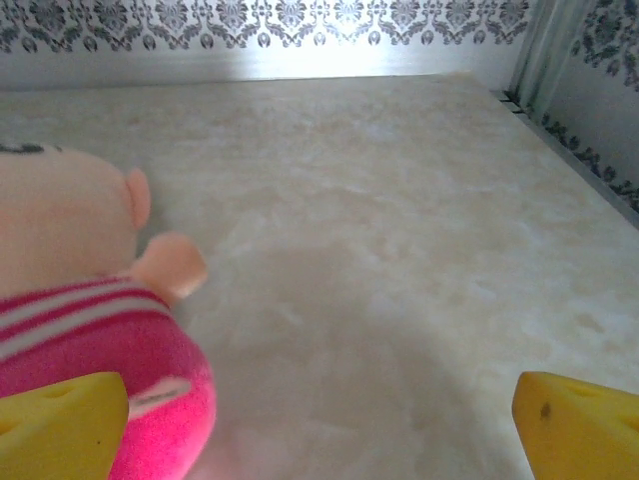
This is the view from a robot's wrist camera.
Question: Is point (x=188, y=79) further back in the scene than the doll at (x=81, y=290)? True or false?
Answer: true

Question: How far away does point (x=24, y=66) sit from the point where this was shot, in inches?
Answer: 16.1 in

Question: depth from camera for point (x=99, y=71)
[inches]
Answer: 16.5 in

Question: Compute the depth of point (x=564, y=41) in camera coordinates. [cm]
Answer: 41.2 cm

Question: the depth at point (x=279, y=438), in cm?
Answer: 16.3 cm

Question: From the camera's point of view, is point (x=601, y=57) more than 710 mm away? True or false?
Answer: false

